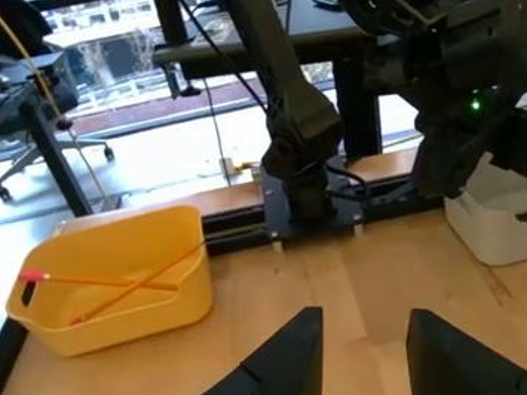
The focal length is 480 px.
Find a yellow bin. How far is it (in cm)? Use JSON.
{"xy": [119, 279], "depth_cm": 60.9}
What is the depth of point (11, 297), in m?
0.496
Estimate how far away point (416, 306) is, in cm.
51.3
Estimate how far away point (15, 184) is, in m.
2.910
